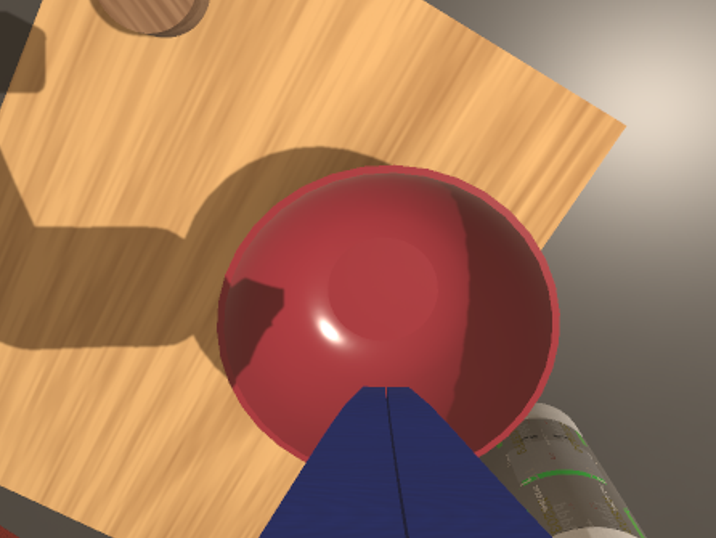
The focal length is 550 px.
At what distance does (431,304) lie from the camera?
0.282m

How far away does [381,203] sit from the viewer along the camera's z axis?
255mm

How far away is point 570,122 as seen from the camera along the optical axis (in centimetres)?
25.6

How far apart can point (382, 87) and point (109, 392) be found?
0.719ft

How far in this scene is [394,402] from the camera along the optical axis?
6.69 inches

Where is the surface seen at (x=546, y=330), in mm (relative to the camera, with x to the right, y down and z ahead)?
(79, 25, 232)

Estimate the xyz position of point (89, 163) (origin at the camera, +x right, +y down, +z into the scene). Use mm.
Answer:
(-132, -52, 264)

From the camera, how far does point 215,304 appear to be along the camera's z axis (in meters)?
0.287

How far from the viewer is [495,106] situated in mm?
254

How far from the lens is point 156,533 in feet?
1.096

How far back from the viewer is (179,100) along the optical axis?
255 millimetres

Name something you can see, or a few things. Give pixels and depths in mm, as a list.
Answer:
- bottle (583, 516): 226 mm
- bowl (387, 305): 282 mm
